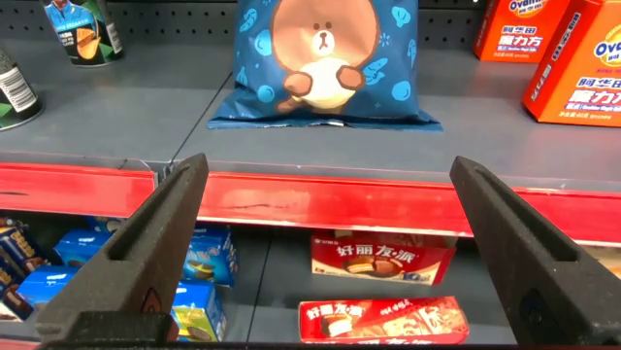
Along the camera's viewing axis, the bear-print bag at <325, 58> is 10in out.
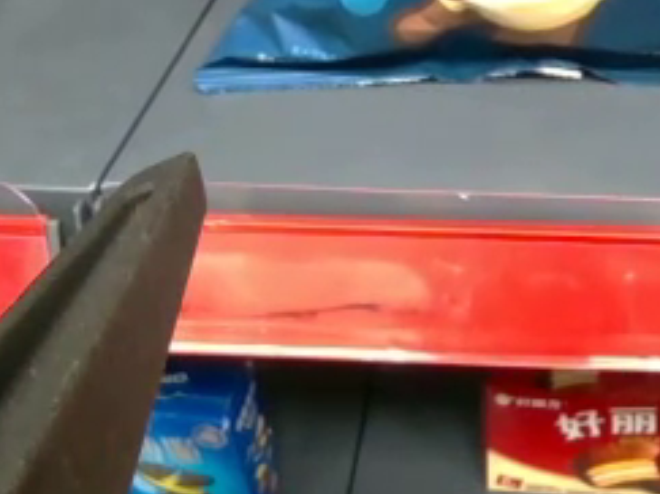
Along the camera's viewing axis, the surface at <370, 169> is 10in out.
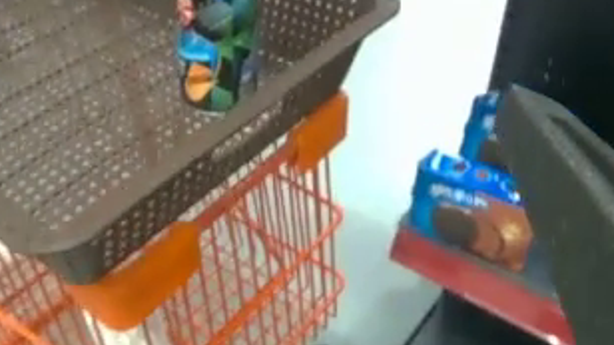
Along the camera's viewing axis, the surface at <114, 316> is 17in out.
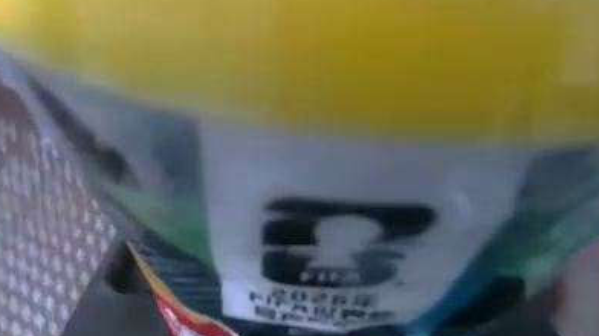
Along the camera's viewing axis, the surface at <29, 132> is 13in out.
